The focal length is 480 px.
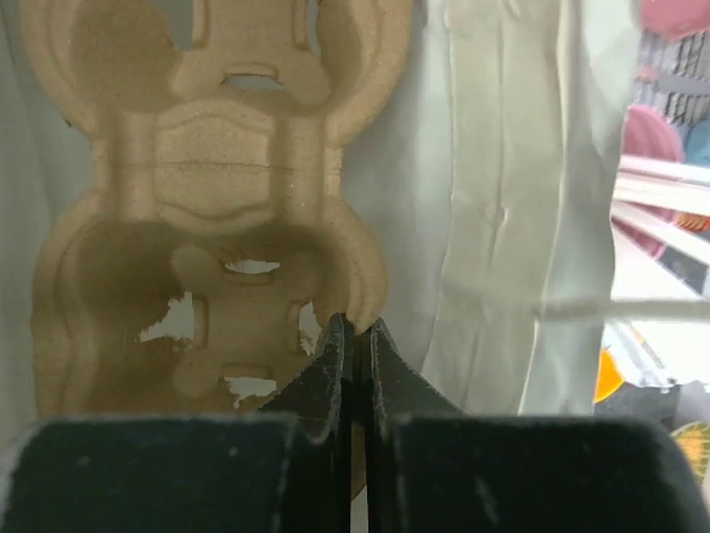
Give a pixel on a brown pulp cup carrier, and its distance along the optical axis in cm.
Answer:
(210, 200), 13.2 cm

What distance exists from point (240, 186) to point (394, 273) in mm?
61

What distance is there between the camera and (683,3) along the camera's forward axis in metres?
0.422

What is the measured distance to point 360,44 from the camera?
129mm

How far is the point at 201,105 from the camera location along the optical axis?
12.8 cm

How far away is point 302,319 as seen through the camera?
16.9cm

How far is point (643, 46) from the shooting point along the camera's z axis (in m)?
0.427

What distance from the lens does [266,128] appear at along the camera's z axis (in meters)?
0.130

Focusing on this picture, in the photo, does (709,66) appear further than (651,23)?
Yes

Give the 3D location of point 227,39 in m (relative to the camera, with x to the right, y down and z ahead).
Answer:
(-0.043, -0.077, 0.160)

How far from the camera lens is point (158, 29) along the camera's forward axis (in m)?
0.154

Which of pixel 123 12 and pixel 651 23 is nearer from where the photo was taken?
pixel 123 12

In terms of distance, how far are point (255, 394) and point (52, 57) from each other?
0.119 meters

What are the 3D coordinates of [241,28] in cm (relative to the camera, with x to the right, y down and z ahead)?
(-3.8, -8.0, 16.0)

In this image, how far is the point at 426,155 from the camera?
0.491 feet

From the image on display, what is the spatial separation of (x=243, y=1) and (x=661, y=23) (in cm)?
42.6

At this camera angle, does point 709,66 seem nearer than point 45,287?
No

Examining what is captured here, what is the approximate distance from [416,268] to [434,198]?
0.024 metres
